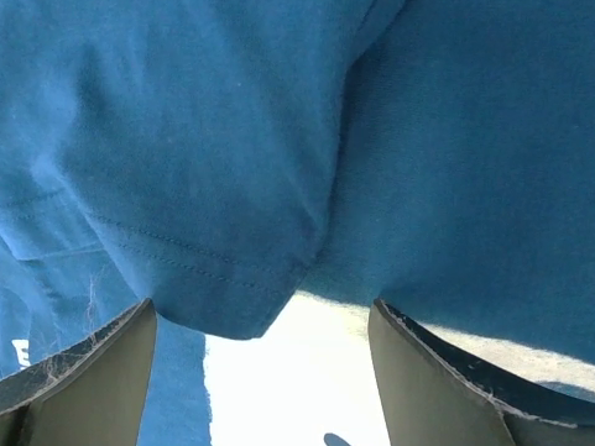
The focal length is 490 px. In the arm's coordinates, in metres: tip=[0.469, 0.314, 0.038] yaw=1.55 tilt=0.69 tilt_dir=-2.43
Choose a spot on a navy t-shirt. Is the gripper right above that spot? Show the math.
Navy t-shirt: at (468, 135)
Spot straight below the gripper: (266, 309)
Gap right in the picture: about 0.051 m
Gap up in the picture: about 0.056 m
Picture right, in the arm's axes = (cos(yaw), sin(yaw)) = (cos(1.55), sin(1.55)) = (0.021, 1.000)
Picture up, in the arm's axes = (-sin(yaw), cos(yaw)) = (-1.000, 0.021)
Move = gap right * picture right + gap up * picture up = 0.051 * (0.021, 1.000) + 0.056 * (-1.000, 0.021) = (-0.055, 0.052) m
Goal = tip + move = (0.469, 0.314) + (-0.055, 0.052) = (0.414, 0.366) m
Length of the move = sqrt((-0.055)^2 + 0.052^2) = 0.076 m
Lined up (within 0.02 m)? 0.076 >= 0.02, so no
